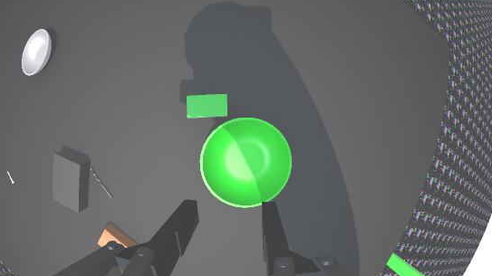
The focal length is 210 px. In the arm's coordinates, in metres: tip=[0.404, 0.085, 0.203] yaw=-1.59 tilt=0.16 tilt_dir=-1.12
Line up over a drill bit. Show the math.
Drill bit: at (101, 184)
Where the gripper would land: (227, 160)
Offset right in the picture: about -0.203 m
Offset up in the picture: about -0.038 m
Picture right, in the arm's axes = (cos(yaw), sin(yaw)) = (cos(-1.59), sin(-1.59)) = (-0.019, -1.000)
Picture up, in the arm's axes = (-sin(yaw), cos(yaw)) = (1.000, -0.019)
Move = offset right * picture right + offset up * picture up = -0.203 * (-0.019, -1.000) + (-0.038) * (1.000, -0.019) = (-0.034, 0.204) m
Goal = tip + move = (0.404, 0.085) + (-0.034, 0.204) = (0.370, 0.289) m
Length of the move = sqrt((-0.034)^2 + 0.204^2) = 0.207 m
Lined up before the move (within 0.02 m)? 0.207 >= 0.02, so no
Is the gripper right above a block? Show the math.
Block: at (207, 106)
Where the gripper would land: (227, 160)
Offset right in the picture: about -0.025 m
Offset up in the picture: about 0.074 m
Picture right, in the arm's axes = (cos(yaw), sin(yaw)) = (cos(-1.59), sin(-1.59)) = (-0.019, -1.000)
Picture up, in the arm's axes = (-sin(yaw), cos(yaw)) = (1.000, -0.019)
Move = offset right * picture right + offset up * picture up = -0.025 * (-0.019, -1.000) + 0.074 * (1.000, -0.019) = (0.074, 0.024) m
Goal = tip + move = (0.404, 0.085) + (0.074, 0.024) = (0.478, 0.109) m
Length of the move = sqrt(0.074^2 + 0.024^2) = 0.078 m
Lined up (within 0.02 m)? 0.078 >= 0.02, so no
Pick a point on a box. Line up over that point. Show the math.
Box: at (71, 180)
Where the gripper would land: (227, 160)
Offset right in the picture: about -0.247 m
Offset up in the picture: about -0.029 m
Picture right, in the arm's axes = (cos(yaw), sin(yaw)) = (cos(-1.59), sin(-1.59)) = (-0.019, -1.000)
Picture up, in the arm's axes = (-sin(yaw), cos(yaw)) = (1.000, -0.019)
Move = offset right * picture right + offset up * picture up = -0.247 * (-0.019, -1.000) + (-0.029) * (1.000, -0.019) = (-0.024, 0.248) m
Goal = tip + move = (0.404, 0.085) + (-0.024, 0.248) = (0.380, 0.333) m
Length of the move = sqrt((-0.024)^2 + 0.248^2) = 0.249 m
Lined up before the move (within 0.02 m)? 0.249 >= 0.02, so no
